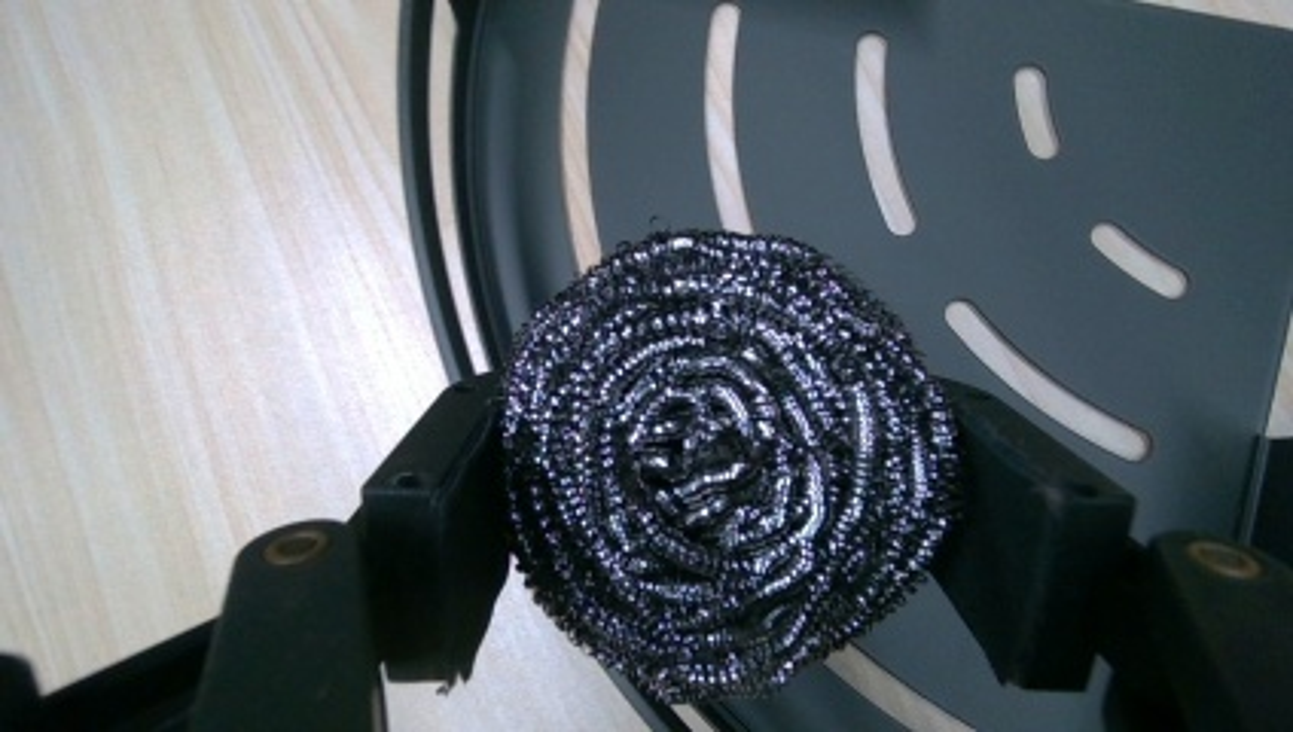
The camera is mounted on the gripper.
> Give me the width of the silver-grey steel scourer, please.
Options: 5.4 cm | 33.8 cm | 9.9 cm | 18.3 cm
5.4 cm
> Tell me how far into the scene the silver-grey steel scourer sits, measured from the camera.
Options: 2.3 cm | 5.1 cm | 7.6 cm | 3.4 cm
7.6 cm
